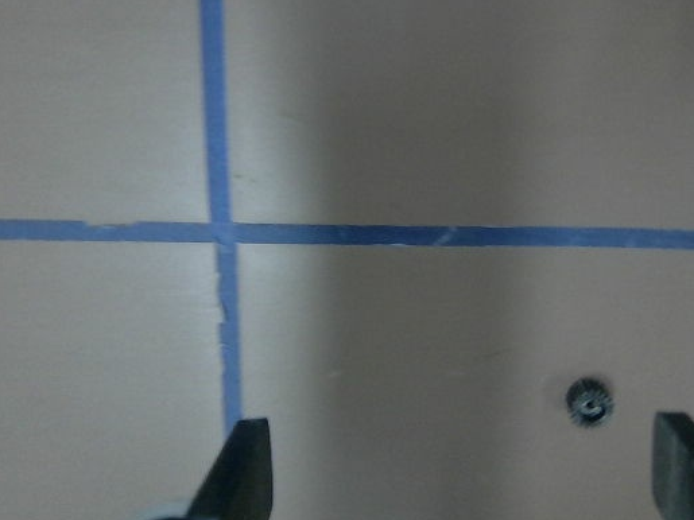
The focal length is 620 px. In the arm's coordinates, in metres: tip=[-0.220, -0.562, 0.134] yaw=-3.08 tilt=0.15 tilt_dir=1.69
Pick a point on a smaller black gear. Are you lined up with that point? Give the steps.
Smaller black gear: pixel (589, 400)
Going straight down, the gripper lands at: (434, 249)
Offset right in the image ≈ 0.077 m
Offset up in the image ≈ -0.083 m
Image right, in the arm's axes = (cos(yaw), sin(yaw)) = (cos(-3.08), sin(-3.08)) = (-0.998, -0.062)
Image up, in the arm's axes = (-sin(yaw), cos(yaw)) = (0.062, -0.998)
Move = offset right * image right + offset up * image up = 0.077 * (-0.998, -0.062) + (-0.083) * (0.062, -0.998) = (-0.082, 0.078) m
New position = tip + move = (-0.220, -0.562) + (-0.082, 0.078) = (-0.302, -0.484) m
Distance to move = sqrt((-0.082)^2 + 0.078^2) = 0.113 m
Lined up (within 0.02 m)? 0.113 >= 0.02, so no
